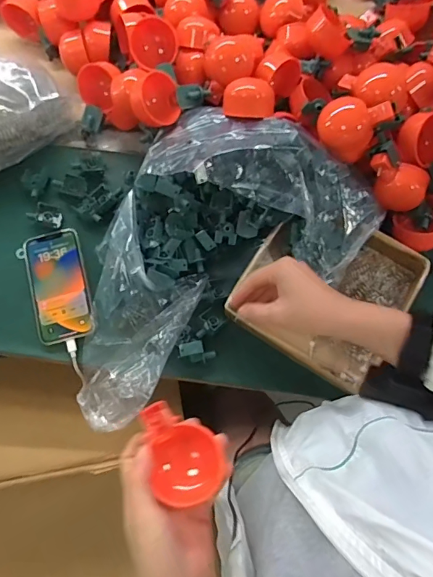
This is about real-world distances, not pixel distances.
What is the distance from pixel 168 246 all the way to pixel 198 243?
4.2 centimetres

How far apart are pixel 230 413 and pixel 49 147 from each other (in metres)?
0.499

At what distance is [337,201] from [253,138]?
12.2cm

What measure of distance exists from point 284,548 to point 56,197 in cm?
50.7

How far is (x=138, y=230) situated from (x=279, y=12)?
373mm

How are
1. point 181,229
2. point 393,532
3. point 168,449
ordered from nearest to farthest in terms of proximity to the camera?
point 393,532
point 168,449
point 181,229

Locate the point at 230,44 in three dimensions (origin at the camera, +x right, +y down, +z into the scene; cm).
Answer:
(1.9, -31.2, 57.9)

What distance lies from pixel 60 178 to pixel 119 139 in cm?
10.4

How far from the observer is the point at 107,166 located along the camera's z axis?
2.128ft

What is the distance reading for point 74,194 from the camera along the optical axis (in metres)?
0.623

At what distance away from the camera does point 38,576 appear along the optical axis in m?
0.710

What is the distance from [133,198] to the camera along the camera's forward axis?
0.563 m

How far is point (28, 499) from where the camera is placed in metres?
0.719

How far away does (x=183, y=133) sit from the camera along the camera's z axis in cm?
54.6

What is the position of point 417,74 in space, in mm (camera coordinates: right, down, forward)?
(252, -267, 565)

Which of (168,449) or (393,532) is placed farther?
(168,449)

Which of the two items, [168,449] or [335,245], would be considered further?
[335,245]

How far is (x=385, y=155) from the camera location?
52.1 centimetres

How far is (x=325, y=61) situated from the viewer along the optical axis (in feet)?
2.013

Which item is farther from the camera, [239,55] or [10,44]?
[10,44]

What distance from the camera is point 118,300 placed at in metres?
0.558

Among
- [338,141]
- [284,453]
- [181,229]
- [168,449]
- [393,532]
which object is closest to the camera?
[393,532]

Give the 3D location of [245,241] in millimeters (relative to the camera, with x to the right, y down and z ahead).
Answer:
(37, -61, 589)
